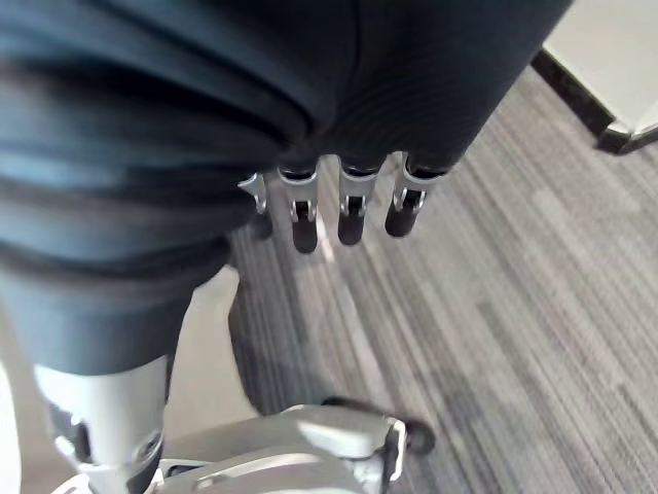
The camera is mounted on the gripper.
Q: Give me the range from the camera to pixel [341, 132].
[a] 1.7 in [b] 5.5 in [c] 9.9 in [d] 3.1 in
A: d
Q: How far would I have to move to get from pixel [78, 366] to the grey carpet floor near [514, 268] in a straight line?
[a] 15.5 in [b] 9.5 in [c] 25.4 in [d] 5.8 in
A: c
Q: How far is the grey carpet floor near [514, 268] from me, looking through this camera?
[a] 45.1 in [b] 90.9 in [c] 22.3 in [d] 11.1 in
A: c
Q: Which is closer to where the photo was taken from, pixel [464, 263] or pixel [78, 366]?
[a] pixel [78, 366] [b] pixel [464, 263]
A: a
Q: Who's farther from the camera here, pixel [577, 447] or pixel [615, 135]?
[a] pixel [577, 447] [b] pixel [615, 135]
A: b
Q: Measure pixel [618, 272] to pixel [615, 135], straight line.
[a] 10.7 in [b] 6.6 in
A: a
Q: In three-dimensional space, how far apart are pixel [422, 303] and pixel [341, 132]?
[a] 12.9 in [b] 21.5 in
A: b
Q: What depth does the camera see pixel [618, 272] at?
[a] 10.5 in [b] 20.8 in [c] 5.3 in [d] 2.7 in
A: b
